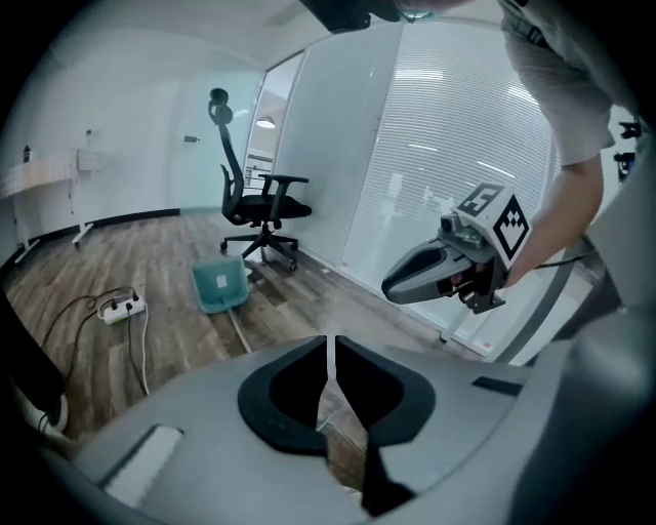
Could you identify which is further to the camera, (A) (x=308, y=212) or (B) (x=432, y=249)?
(A) (x=308, y=212)

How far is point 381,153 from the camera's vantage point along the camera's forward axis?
887 millimetres

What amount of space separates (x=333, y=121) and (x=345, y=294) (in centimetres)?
138.0

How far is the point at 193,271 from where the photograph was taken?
54.9cm

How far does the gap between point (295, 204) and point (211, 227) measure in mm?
1253

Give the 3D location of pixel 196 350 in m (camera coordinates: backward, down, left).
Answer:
(-0.440, 0.346, 0.515)

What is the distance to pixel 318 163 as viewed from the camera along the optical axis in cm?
119.9

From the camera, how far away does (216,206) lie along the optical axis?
2005 mm

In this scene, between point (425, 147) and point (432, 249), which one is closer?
point (432, 249)

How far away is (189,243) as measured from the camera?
1.10 metres

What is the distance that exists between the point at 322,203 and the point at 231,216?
71.9 cm

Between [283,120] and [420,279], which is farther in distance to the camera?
[283,120]

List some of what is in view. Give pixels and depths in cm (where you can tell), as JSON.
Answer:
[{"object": "black office chair", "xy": [262, 208], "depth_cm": 89.9}, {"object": "wood floor", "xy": [154, 246]}, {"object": "white power strip", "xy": [120, 306]}, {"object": "wood-plank floor", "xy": [174, 246]}]

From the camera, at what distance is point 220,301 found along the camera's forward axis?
680mm

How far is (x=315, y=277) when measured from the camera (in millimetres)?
1139

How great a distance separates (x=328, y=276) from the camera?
1.19m

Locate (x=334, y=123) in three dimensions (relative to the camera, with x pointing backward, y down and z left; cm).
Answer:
(-101.6, -112.6, -4.4)

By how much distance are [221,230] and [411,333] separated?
2.01 meters
